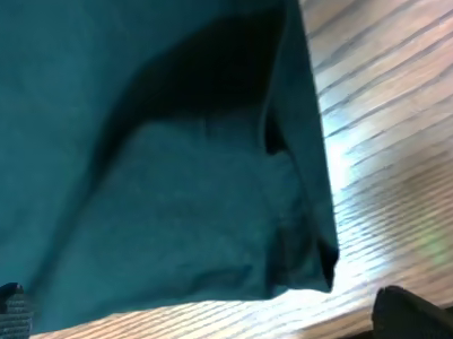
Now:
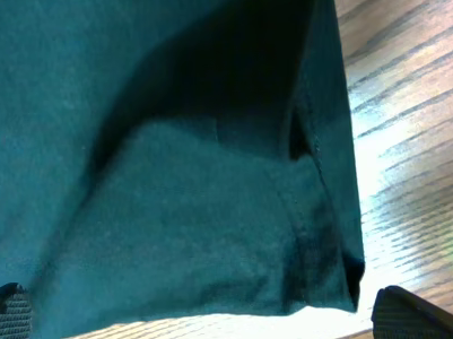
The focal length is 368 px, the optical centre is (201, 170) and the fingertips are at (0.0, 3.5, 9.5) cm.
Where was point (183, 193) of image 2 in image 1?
[176, 188]
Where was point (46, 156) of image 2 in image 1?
[51, 157]
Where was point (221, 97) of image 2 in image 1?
[208, 102]
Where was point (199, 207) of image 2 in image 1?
[190, 201]
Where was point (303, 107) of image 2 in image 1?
[278, 110]
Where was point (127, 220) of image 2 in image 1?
[125, 215]
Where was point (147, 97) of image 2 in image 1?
[144, 102]
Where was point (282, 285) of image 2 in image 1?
[265, 271]
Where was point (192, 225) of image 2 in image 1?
[184, 218]
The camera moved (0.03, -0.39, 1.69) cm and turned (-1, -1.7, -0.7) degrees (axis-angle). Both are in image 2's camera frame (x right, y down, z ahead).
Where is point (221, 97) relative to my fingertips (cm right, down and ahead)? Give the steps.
In image 1: (208, 102)
Lens distortion: small
Without the rotation = (208, 102) rotated by (1, 1.7, 0.7) degrees = (220, 95)
Shift in y = 95 − 97 = -2 px, too small to triangulate
Depth by eye ≈ 12.7 cm
Right of the camera = (x − centre x) × depth ÷ focal length = (221 − 201) × 12.7 ÷ 368 = 0.7 cm
Down from the camera = (y − centre y) × depth ÷ focal length = (97 − 170) × 12.7 ÷ 368 = -2.5 cm
From the fingertips = (right, down, depth) − fingertips = (0.7, -2.5, 12.7) − (0.0, 3.5, 9.5) = (0.7, -6.0, 3.2) cm
If I closed now, would that point be between the fingertips? no
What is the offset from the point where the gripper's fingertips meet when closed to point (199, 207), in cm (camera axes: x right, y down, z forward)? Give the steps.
In image 1: (190, 201)
Lens distortion: small
Without the rotation = (190, 201) rotated by (1, 1.7, 0.7) degrees = (201, 194)
Shift in y = 194 − 207 = -13 px
Pixels from centre = 194 − 170 = 24 px
Depth = (focal length × move down − pixels from centre × move ahead) ÷ shift = (368 × (-0.39) − 24 × 1.69) ÷ (-13) = (-143.52 − 40.56) ÷ (-13) = -184.08 ÷ (-13) = 14.2 cm
Right of the camera = (x − centre x) × depth ÷ focal length = (199 − 201) × 14.2 ÷ 368 = -0.1 cm
Down from the camera = (y − centre y) × depth ÷ focal length = (207 − 170) × 14.2 ÷ 368 = 1.4 cm
From the fingertips = (right, down, depth) − fingertips = (-0.1, 1.4, 14.2) − (0.0, 3.5, 9.5) = (-0.1, -2.1, 4.7) cm
If I closed now, would that point be between the fingertips? no
